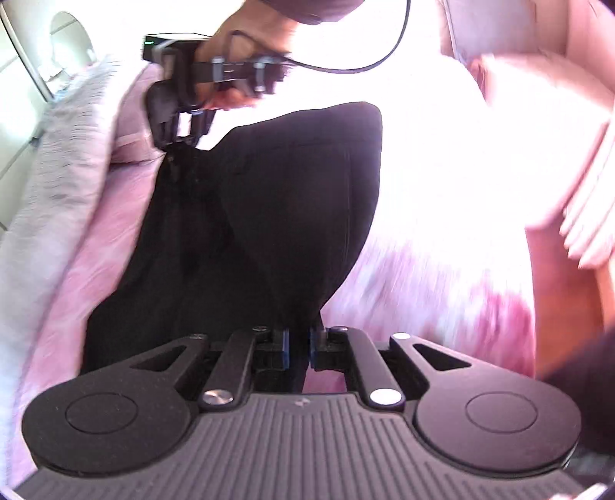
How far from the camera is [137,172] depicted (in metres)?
0.64

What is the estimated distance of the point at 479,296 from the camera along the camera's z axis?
9.85 inches

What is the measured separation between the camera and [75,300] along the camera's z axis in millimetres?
435

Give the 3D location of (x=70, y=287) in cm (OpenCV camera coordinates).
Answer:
(-50.0, 8.7, 46.1)

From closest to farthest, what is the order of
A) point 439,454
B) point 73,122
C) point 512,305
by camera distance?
1. point 439,454
2. point 512,305
3. point 73,122

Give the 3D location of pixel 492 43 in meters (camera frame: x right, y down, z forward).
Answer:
(0.557, -0.598, 0.543)

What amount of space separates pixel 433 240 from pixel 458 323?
0.10 metres

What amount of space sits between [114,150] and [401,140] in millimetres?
698

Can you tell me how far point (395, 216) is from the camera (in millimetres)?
337

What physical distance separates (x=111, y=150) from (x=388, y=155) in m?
0.69

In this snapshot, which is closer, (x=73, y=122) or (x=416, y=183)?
(x=416, y=183)

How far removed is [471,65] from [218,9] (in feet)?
2.66

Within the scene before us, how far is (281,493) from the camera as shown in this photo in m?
0.04

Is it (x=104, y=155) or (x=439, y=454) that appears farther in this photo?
(x=104, y=155)

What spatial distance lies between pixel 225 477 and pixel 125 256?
52.1 centimetres

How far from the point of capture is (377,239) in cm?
32.5

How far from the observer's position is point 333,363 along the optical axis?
9.8 centimetres

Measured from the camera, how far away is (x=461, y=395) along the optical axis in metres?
0.06

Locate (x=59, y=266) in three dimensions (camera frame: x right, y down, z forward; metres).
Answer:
(-0.561, 0.046, 0.483)

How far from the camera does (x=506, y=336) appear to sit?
8.57 inches

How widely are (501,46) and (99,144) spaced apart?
116.1 cm

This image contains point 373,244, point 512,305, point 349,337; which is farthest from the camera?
point 373,244
